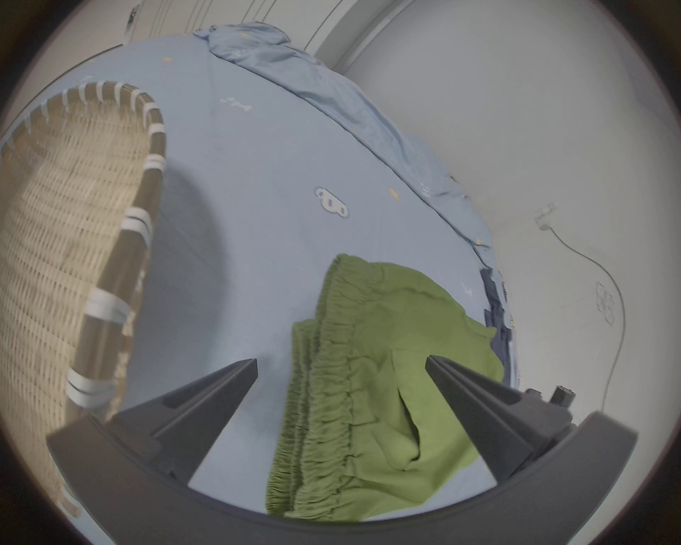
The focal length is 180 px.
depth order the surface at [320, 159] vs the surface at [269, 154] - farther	The surface at [320, 159].
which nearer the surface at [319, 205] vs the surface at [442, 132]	The surface at [319, 205].
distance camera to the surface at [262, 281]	0.14 meters.
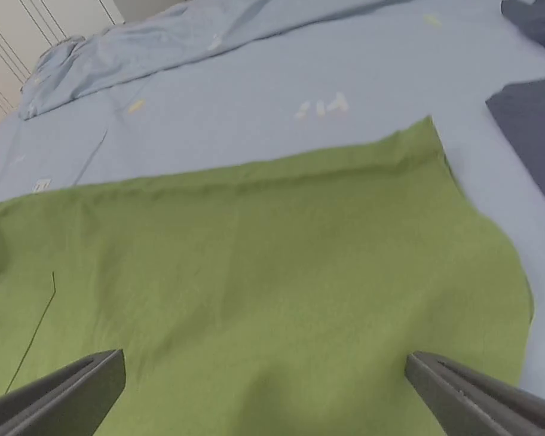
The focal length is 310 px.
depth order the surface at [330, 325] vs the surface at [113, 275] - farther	The surface at [113, 275].
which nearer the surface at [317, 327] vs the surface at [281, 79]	The surface at [317, 327].
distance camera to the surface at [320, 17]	0.41 meters.
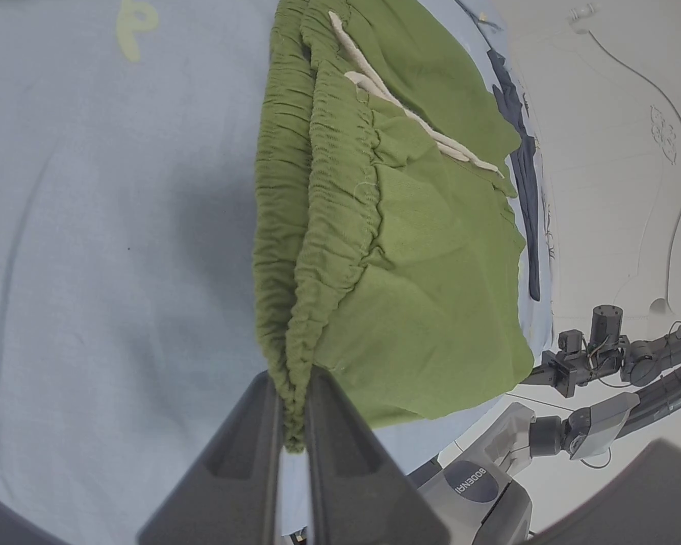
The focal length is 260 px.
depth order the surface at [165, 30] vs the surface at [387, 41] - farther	The surface at [387, 41].
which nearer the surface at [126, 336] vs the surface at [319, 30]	The surface at [126, 336].
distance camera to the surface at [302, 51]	0.11 meters.
